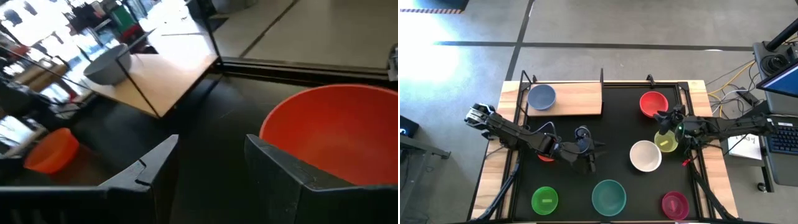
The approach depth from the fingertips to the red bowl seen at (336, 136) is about 114 millimeters.
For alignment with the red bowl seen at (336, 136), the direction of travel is right.
